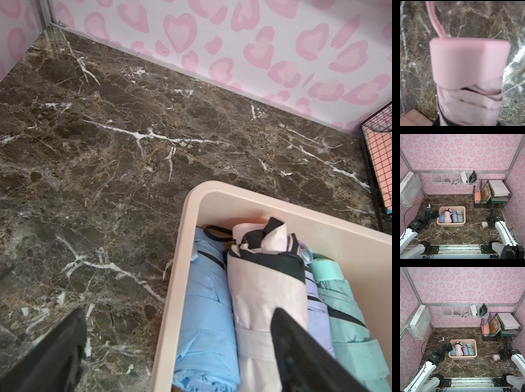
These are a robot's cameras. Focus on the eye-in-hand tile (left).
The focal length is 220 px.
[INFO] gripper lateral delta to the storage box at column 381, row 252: 10 inches right.
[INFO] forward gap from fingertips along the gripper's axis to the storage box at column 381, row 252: 6 inches.
